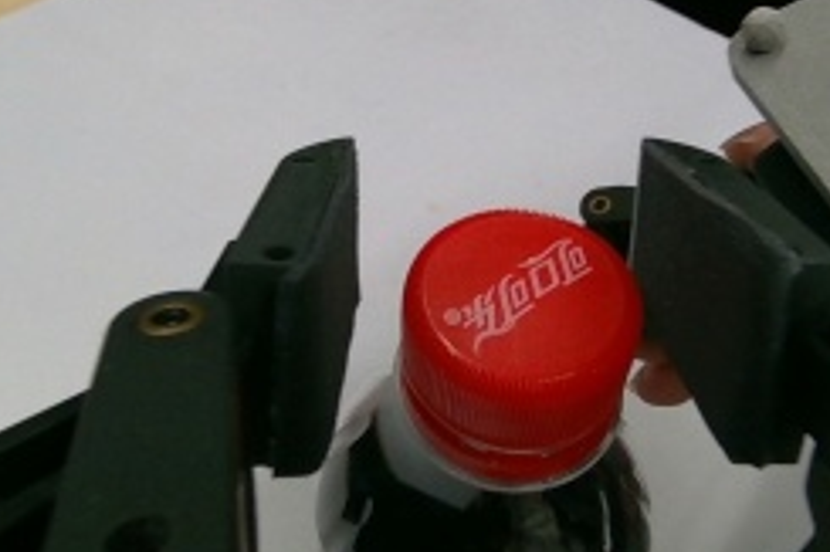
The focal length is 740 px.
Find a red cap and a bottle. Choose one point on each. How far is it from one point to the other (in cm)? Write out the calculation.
Red cap: pixel (520, 299), depth ~ 10.2 cm
Bottle: pixel (418, 509), depth ~ 11.7 cm
Offset in the image plane ~ 3.9 cm
Depth offset = 11.7 - 10.2 = 1.5 cm
Straight-line distance = sqrt(offset in the image plane**2 + depth offset**2) = sqrt(3.9**2 + 1.5**2) = 4.2 cm
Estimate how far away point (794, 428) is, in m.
0.08
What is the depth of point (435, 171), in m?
0.38
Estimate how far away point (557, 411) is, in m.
0.10
